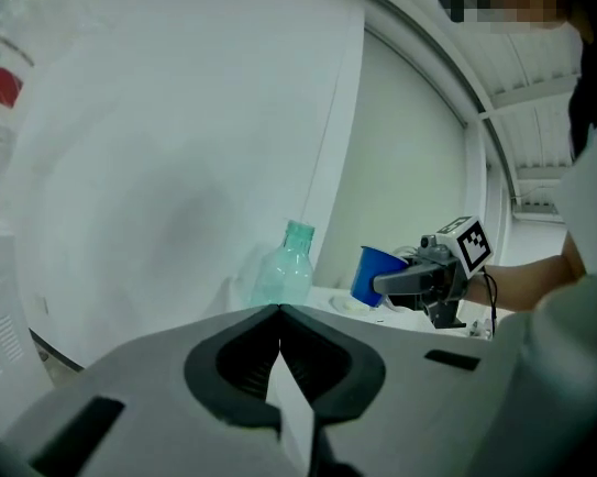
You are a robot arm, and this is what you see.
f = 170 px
What's the z-distance of the bottle at <291, 264> from the camera?
Answer: 0.356 meters
Checking: how far is pixel <172, 222> from my camera right now?
Answer: 0.380 meters
Does the camera see pixel <333, 200> at a greater distance than pixel <211, 258>?
Answer: Yes
